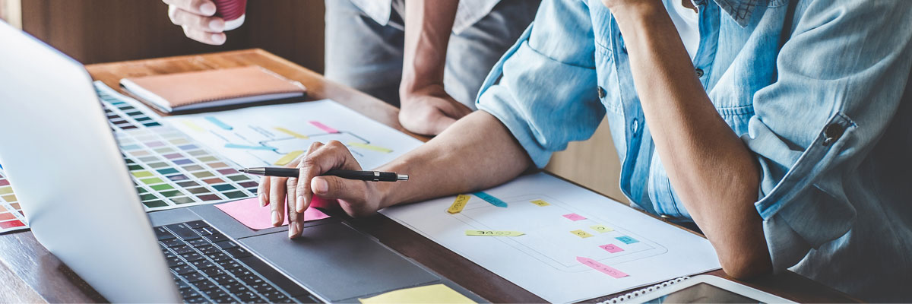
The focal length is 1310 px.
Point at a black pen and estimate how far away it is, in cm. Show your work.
Location: (330, 172)
Opposite edges: (241, 171), (406, 176)
Size in pixels = sqrt((406 - 241)**2 + (176 - 171)**2) = 165 px
True size ~ 13.7 cm
Distance from the camera = focal length * true size / size in pixels = 1310 * 13.7 / 165 = 108.8 cm
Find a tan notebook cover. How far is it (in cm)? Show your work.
Location: (211, 87)
Opposite edges: (124, 87), (302, 86)
Size in pixels = sqrt((302 - 124)**2 + (87 - 86)**2) = 178 px
True size ~ 19.3 cm
Distance from the camera = focal length * true size / size in pixels = 1310 * 19.3 / 178 = 142.0 cm
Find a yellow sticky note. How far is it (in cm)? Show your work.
Location: (492, 232)
Opposite edges: (465, 232), (524, 234)
Size in pixels = sqrt((524 - 465)**2 + (234 - 232)**2) = 59 px
True size ~ 4.8 cm
Distance from the camera = focal length * true size / size in pixels = 1310 * 4.8 / 59 = 106.6 cm
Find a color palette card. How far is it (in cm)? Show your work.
Location: (169, 159)
Opposite edges: (95, 83), (250, 196)
Size in pixels = sqrt((250 - 95)**2 + (196 - 83)**2) = 192 px
True size ~ 17.3 cm
Distance from the camera = focal length * true size / size in pixels = 1310 * 17.3 / 192 = 118.0 cm
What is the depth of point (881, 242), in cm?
112.7
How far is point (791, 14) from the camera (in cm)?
105.7
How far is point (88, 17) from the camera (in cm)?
166.8
